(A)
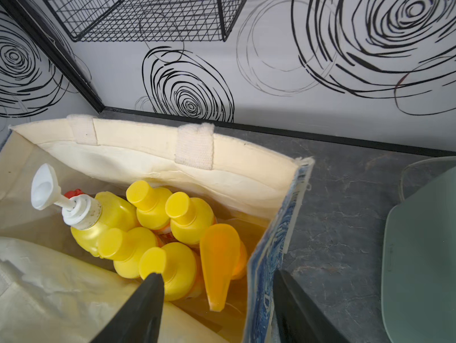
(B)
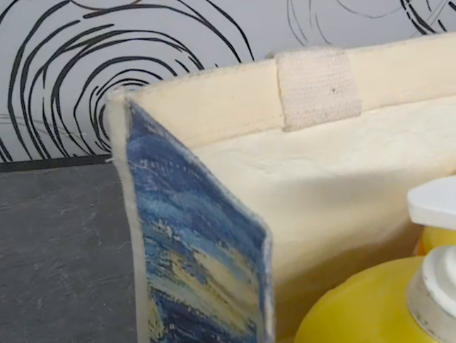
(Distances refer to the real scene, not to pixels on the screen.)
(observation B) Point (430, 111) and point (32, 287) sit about 378 mm from each other.
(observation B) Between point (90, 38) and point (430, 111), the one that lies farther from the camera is point (90, 38).
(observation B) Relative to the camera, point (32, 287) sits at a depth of 447 mm.
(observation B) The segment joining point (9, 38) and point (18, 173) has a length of 136 mm.
